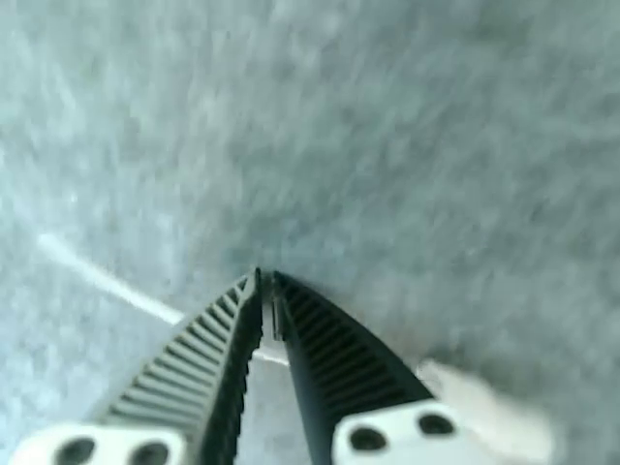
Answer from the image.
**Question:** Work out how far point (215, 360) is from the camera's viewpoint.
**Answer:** About 95 mm.

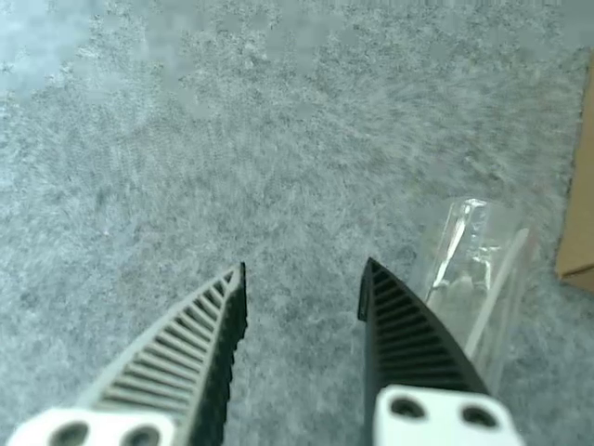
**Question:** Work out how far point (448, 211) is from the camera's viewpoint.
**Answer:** About 195 mm.

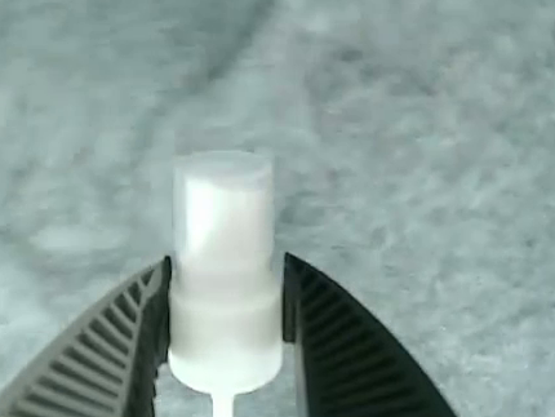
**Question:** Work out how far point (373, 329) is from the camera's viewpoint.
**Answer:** About 110 mm.

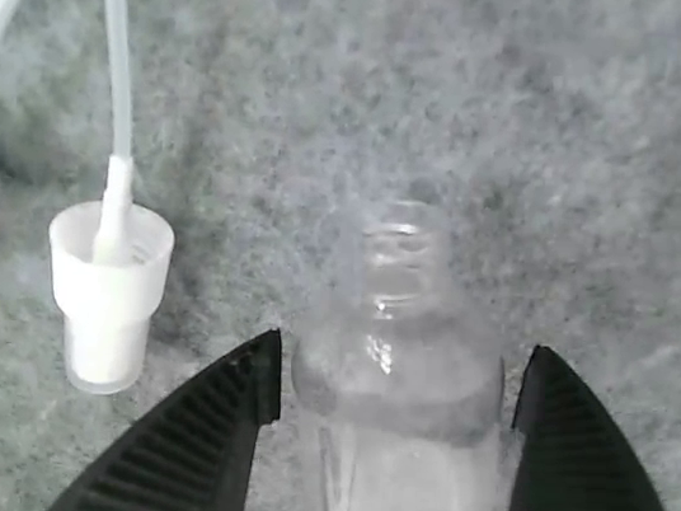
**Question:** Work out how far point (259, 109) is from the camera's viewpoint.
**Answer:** About 117 mm.

